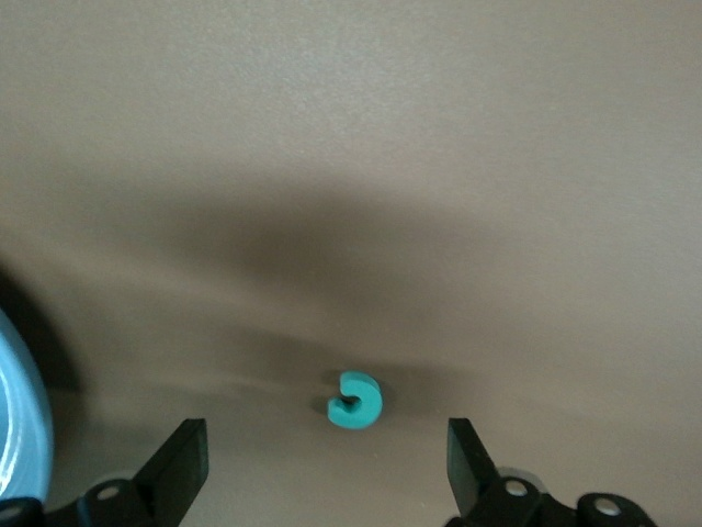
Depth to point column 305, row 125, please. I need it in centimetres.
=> 15.8 centimetres.
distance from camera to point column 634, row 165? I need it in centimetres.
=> 17.2 centimetres.
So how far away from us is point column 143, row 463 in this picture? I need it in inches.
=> 7.6 inches.
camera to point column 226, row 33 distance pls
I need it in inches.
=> 5.8 inches.
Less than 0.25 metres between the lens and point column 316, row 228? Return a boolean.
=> True
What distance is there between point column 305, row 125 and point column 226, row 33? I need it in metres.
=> 0.041 metres.
